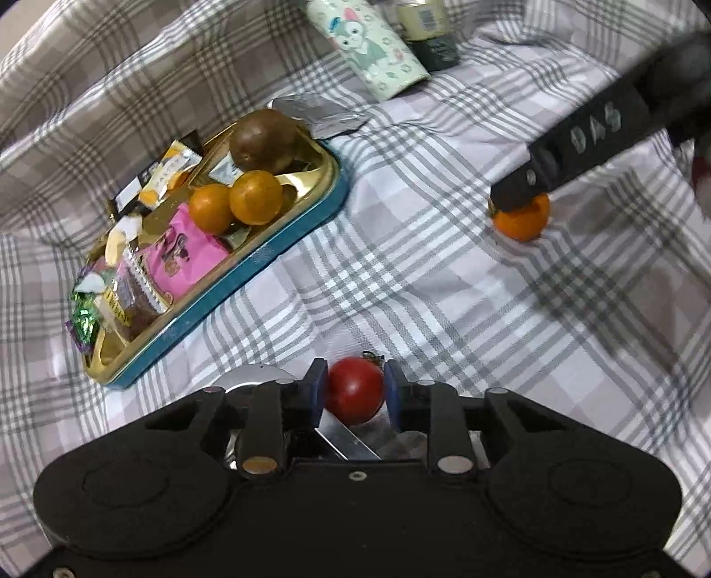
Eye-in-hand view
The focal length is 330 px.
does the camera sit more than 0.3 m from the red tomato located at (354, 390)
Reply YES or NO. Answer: NO.
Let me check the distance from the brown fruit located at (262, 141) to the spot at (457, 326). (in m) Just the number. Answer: 0.20
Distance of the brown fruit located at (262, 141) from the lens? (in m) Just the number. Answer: 0.24
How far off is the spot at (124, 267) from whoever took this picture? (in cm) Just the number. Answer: 21
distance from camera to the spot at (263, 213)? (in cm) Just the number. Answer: 21
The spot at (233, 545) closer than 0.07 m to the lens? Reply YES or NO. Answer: YES.
